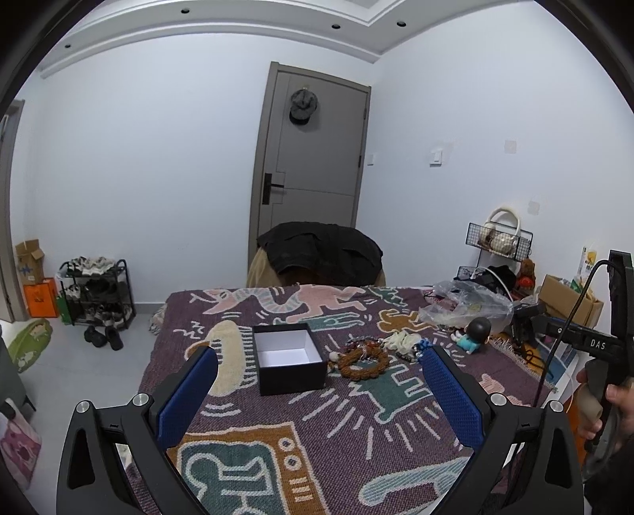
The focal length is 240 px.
From the camera, how far is the open black box near <286, 358>?
a: 16.7 in
b: 9.9 in
=> a
please estimate depth for point <268, 363>
a: 16.0 in
b: 34.3 in
c: 73.3 in
d: 7.5 in
=> a
Any idea how far the patterned purple cloth near <325, 428> is from the open black box near <286, 358>?
a: 6.4 in
b: 3.9 in
=> a
quick check: point <150, 250> or the patterned purple cloth near <325, 428> closer to cam?
a: point <150, 250>
b: the patterned purple cloth near <325, 428>
=> b
How far is point <402, 359> from where the picture was taken?
a: 11.2 in
b: 18.0 in
=> b
